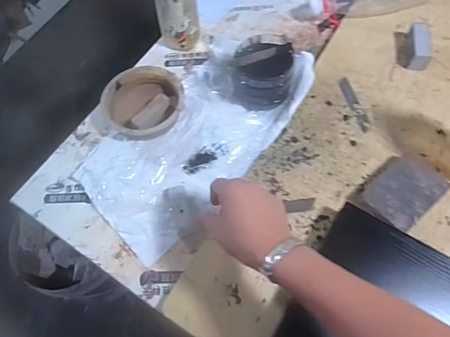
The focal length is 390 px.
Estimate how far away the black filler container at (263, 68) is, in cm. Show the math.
Endpoints: (261, 35), (261, 110)
Physical size ≈ 11.5 cm
Size in the image = 110 - 35 = 75 px
Distance = focal length · physical size / size in the image = 390 · 11.5 / 75 = 59.8 cm
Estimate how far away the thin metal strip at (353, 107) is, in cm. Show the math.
Endpoints: (340, 79), (368, 130)
Physical size ≈ 9.1 cm
Size in the image = √((368 - 340)² + (130 - 79)²) = 58 px
Distance = focal length · physical size / size in the image = 390 · 9.1 / 58 = 61.2 cm
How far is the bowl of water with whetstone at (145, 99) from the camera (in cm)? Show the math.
Endpoints: (97, 106), (181, 106)
Physical size ≈ 13.4 cm
Size in the image = 181 - 97 = 84 px
Distance = focal length · physical size / size in the image = 390 · 13.4 / 84 = 62.2 cm
